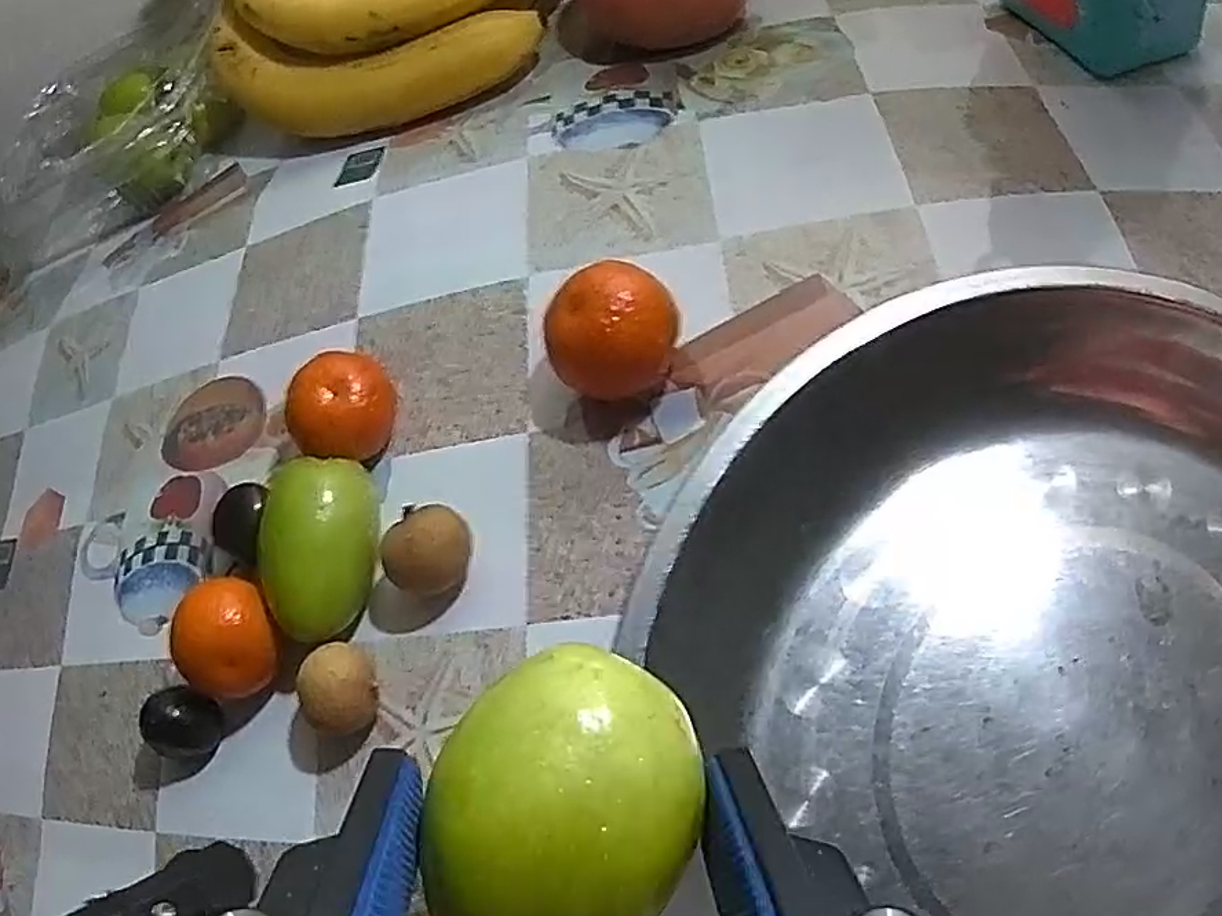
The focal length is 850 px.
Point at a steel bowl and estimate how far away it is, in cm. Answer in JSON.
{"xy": [1065, 599], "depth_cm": 18.7}
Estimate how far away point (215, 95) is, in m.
0.367
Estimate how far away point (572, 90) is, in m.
0.314
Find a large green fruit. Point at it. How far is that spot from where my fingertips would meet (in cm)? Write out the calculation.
Where the fingertips would meet: at (559, 789), depth: about 12.9 cm
Large green fruit: at (560, 824), depth: about 10.4 cm
Forward = object depth - fingertip depth = 10.4 - 12.9 = -2.5 cm
Right of the fingertips: about 0.0 cm
Down from the fingertips: about -0.3 cm
Total distance = sqrt(forward^2 + right^2 + down^2) = sqrt((-2.5)^2 + 0.0^2 + (-0.3)^2) = 2.5 cm
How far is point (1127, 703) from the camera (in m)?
0.173
